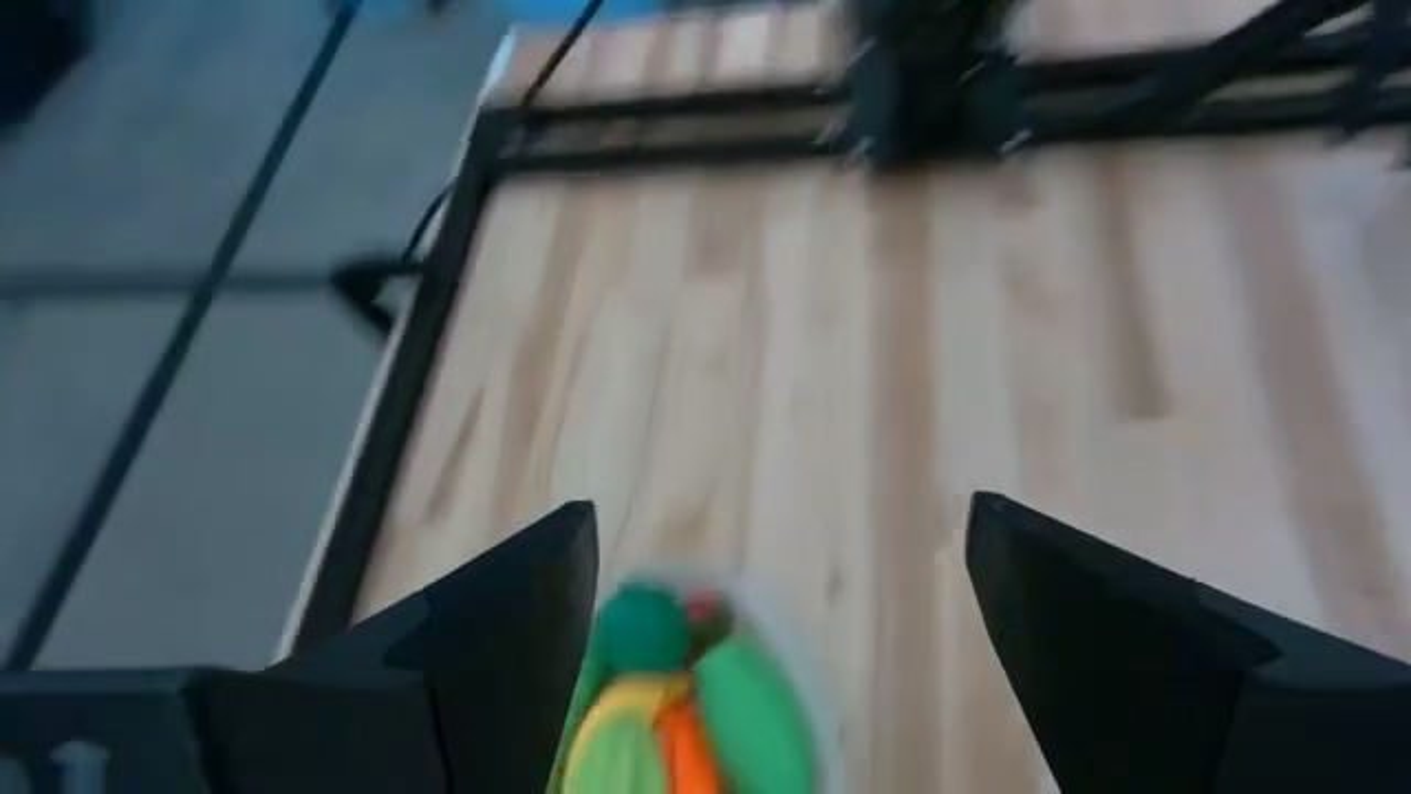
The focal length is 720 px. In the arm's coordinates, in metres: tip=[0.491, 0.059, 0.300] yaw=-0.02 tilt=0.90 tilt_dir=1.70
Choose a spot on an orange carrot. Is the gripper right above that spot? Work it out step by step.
Orange carrot: pixel (684, 742)
Where the gripper would land: (841, 739)
Gap right in the picture: about -0.074 m
Gap up in the picture: about -0.003 m
Picture right, in the arm's axes = (cos(yaw), sin(yaw)) = (cos(-0.02), sin(-0.02)) = (1.000, -0.020)
Picture up, in the arm's axes = (-sin(yaw), cos(yaw)) = (0.020, 1.000)
Move = gap right * picture right + gap up * picture up = -0.074 * (1.000, -0.020) + (-0.003) * (0.020, 1.000) = (-0.074, -0.002) m
Goal = tip + move = (0.491, 0.059) + (-0.074, -0.002) = (0.417, 0.057) m
Length of the move = sqrt((-0.074)^2 + (-0.002)^2) = 0.074 m
Lined up (within 0.02 m)? 0.074 >= 0.02, so no
